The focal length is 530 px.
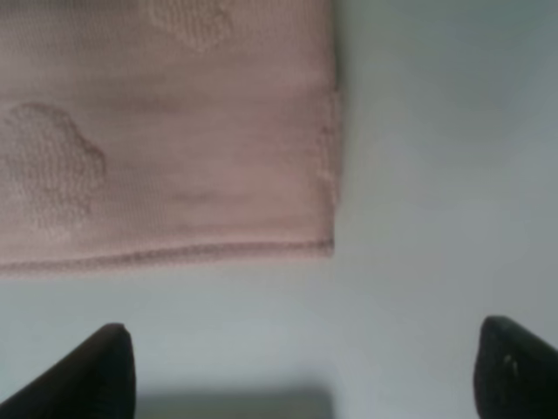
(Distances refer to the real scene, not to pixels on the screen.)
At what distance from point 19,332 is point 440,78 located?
0.485ft

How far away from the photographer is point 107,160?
0.16 metres

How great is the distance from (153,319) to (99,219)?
36 mm

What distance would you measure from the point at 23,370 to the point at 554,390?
0.15 meters

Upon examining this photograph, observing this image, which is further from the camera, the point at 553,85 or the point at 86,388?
the point at 553,85

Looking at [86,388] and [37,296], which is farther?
[37,296]

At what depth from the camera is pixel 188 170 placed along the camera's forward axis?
157mm

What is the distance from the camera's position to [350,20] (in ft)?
0.47

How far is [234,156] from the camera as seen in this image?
0.512 ft

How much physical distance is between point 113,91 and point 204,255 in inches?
2.15

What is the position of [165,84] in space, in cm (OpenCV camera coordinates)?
(-3.2, -3.5, 15.0)

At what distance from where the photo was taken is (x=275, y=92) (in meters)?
0.15

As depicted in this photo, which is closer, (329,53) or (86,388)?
(86,388)

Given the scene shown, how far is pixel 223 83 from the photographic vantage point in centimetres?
15.0

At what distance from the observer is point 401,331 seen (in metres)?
0.17

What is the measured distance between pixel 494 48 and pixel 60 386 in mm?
133

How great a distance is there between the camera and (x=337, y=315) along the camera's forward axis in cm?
17.1

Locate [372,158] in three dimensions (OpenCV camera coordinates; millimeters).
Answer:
(28, -14, 157)

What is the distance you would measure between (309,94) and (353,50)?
0.056ft

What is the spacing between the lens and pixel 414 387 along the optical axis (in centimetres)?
17.9

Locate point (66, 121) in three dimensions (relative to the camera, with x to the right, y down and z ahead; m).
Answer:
(-0.061, -0.024, 0.153)
